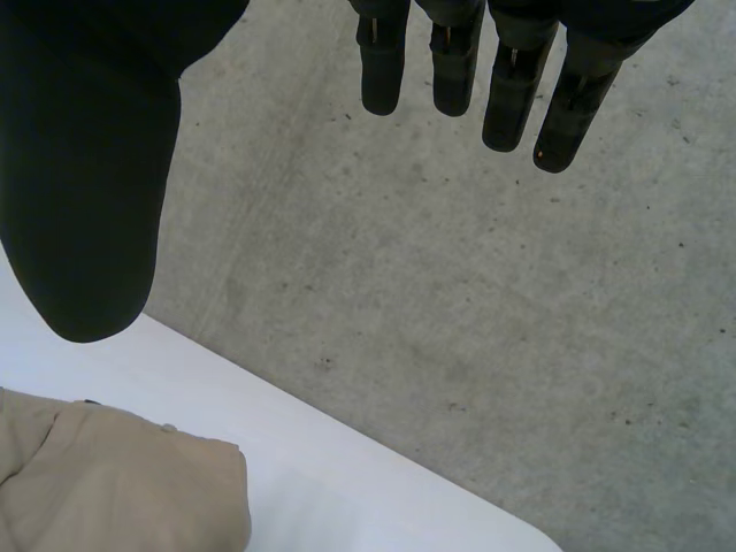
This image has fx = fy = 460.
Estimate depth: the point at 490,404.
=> Around 68.1 cm.
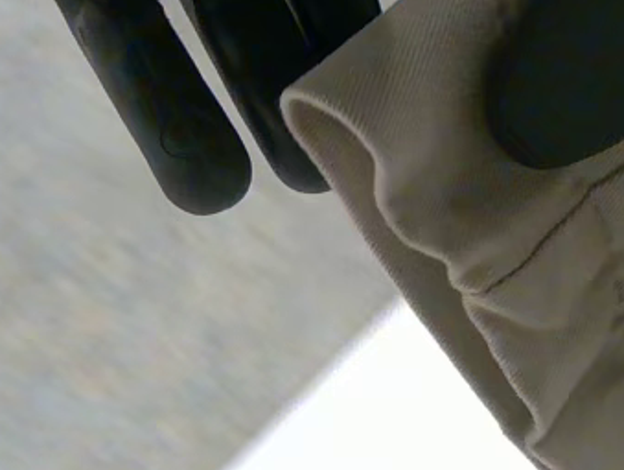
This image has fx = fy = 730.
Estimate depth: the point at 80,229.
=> Around 66.9 cm.
